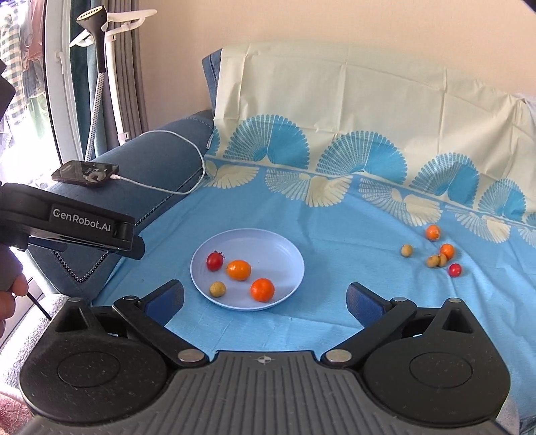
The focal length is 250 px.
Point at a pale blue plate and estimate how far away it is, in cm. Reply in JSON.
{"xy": [285, 251], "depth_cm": 46.1}
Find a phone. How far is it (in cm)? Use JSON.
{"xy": [85, 173], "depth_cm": 38.8}
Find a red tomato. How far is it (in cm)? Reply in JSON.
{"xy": [214, 261], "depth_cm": 41.9}
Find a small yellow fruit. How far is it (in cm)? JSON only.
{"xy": [218, 288], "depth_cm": 37.3}
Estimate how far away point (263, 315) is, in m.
0.359
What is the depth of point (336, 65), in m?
0.587
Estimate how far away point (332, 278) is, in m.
0.424
